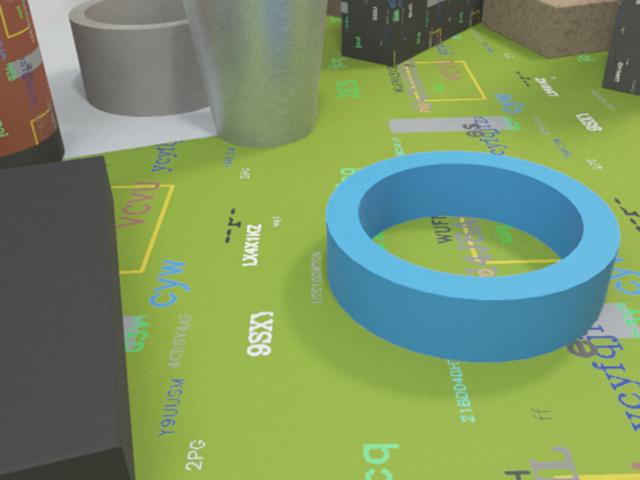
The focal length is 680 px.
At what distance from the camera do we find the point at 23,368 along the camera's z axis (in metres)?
0.175

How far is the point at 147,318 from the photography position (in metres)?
0.227

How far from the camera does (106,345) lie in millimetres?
182

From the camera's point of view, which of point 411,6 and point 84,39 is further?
point 411,6

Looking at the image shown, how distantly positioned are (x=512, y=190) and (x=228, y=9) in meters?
0.144

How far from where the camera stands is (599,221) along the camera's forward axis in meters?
0.227

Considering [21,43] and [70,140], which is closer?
[21,43]

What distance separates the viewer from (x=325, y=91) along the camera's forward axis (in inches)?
15.85

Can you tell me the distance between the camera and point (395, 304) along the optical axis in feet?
0.672

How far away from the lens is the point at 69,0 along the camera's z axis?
54.1 cm

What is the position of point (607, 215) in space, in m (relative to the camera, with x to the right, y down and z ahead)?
(0.098, -0.008, 0.230)

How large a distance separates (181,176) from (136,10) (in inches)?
6.46

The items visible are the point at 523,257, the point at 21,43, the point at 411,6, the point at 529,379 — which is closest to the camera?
the point at 529,379

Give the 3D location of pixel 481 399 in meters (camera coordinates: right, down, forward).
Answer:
(0.046, 0.045, 0.193)

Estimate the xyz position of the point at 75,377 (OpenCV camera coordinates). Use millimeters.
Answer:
(-62, 35, 172)

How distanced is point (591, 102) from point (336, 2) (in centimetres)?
23.7

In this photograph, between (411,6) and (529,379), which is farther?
(411,6)

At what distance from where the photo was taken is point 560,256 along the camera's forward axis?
251mm

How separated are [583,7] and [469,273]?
0.886ft

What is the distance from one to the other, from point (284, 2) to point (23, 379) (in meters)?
0.195

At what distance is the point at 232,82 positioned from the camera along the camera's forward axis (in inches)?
12.50

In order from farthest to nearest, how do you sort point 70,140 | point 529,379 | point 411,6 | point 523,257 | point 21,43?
point 411,6 > point 70,140 > point 21,43 > point 523,257 > point 529,379

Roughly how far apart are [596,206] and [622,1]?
0.191m
